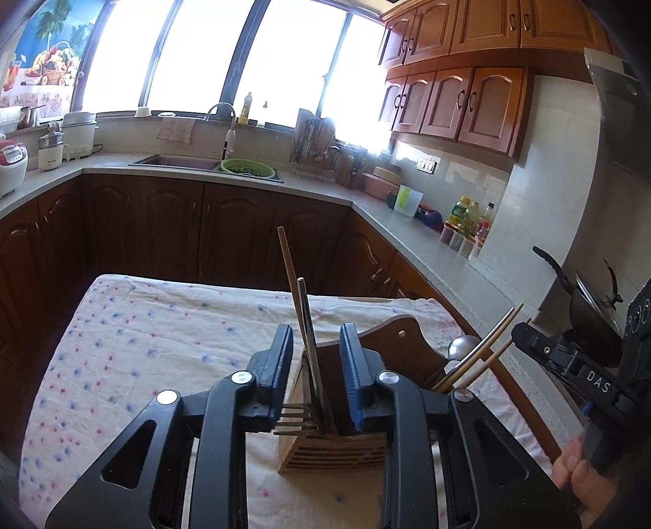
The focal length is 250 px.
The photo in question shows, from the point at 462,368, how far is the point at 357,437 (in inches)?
4.54

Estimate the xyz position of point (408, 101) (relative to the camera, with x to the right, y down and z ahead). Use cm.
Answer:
(59.2, -102.7, 122.5)

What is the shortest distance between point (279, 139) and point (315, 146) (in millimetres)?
283

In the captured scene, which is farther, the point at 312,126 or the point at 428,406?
the point at 312,126

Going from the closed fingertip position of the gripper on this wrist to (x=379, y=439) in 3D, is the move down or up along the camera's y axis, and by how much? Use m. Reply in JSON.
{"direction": "down", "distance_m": 0.098}

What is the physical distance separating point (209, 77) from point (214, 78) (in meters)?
0.04

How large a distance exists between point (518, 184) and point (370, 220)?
2.148ft

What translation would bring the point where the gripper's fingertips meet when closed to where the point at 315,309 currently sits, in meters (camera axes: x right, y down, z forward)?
(0.005, 0.045, 0.332)

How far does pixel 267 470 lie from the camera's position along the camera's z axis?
198 millimetres

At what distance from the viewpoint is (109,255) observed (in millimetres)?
1055

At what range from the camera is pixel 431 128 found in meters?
1.04

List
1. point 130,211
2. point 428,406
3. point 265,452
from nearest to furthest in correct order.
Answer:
point 428,406 → point 265,452 → point 130,211

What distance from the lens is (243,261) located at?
1.28 meters

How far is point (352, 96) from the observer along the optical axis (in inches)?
63.06

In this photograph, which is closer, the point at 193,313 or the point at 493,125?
the point at 193,313

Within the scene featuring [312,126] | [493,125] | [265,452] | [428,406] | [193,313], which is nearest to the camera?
[428,406]

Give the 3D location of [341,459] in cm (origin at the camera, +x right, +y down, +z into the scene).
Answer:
(2.5, 17.4, 17.8)

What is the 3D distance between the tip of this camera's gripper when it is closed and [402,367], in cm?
12.3

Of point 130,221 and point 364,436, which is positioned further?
point 130,221

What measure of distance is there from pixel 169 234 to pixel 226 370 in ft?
3.43

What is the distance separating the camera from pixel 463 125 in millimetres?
839

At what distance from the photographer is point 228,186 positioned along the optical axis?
1.07 meters

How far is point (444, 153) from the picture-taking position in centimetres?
132.1

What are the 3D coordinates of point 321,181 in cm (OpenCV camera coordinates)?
(5.0, -52.9, 149.8)

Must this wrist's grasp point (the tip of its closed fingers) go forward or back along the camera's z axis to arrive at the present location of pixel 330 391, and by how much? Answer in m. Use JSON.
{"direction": "forward", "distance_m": 0.068}

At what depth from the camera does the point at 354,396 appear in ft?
0.25

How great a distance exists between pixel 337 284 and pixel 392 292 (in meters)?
0.47
